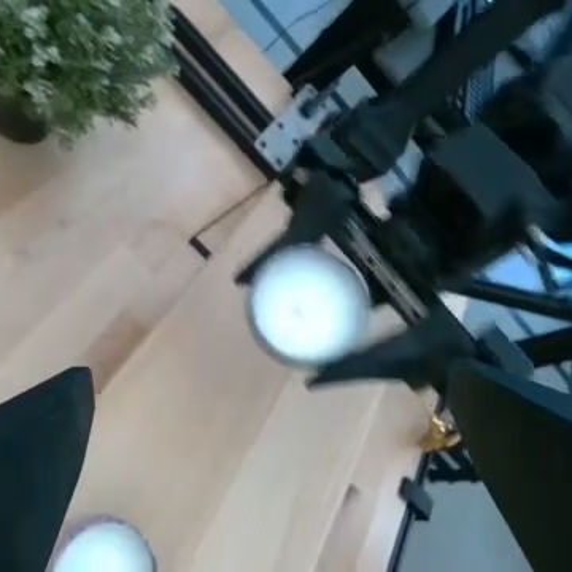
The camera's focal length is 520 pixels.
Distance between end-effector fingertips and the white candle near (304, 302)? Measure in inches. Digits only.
5.9
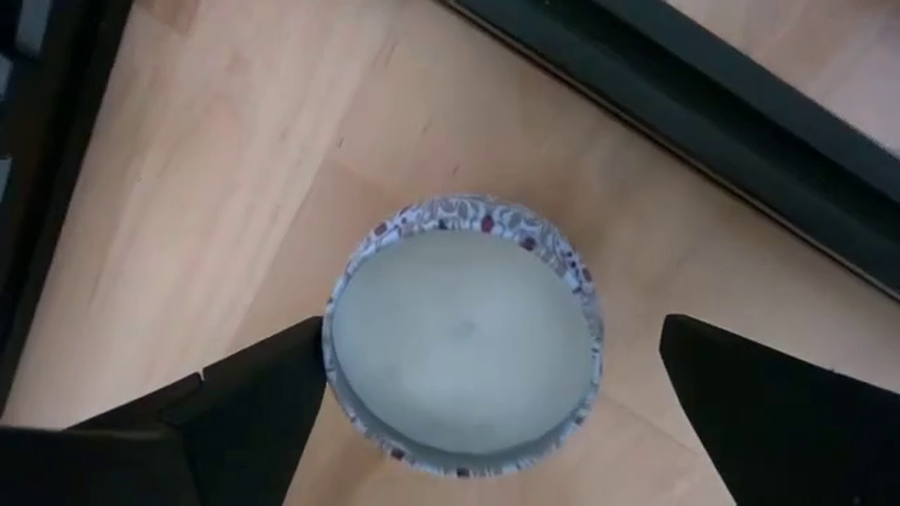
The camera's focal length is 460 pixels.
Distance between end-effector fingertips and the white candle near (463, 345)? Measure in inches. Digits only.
0.5
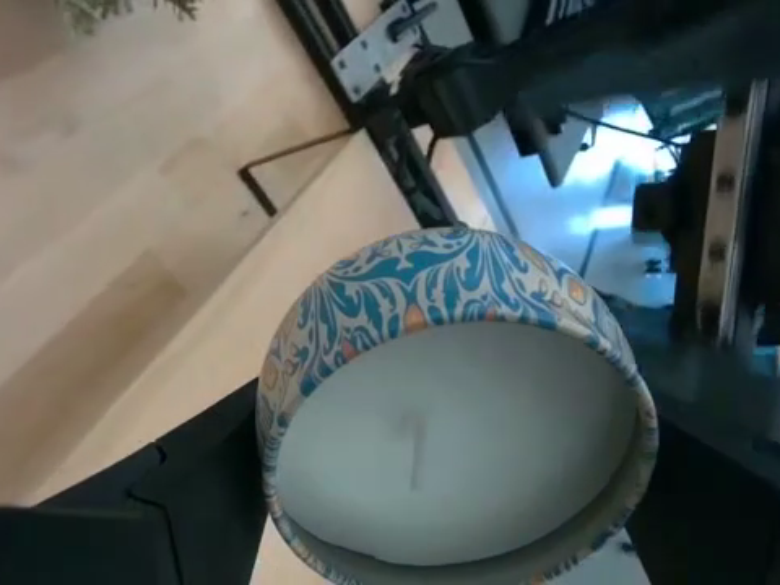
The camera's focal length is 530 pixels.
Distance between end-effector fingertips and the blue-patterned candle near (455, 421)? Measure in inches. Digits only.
1.0
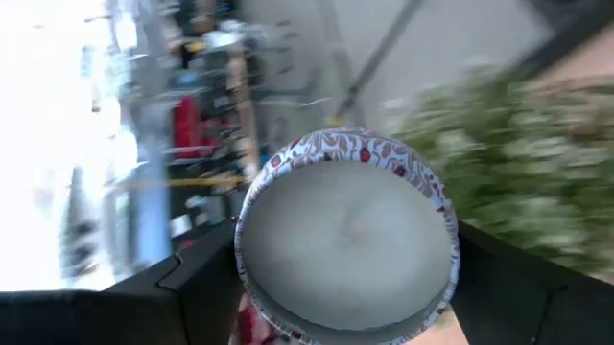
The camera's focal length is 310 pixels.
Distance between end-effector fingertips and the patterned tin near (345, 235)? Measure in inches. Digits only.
0.6
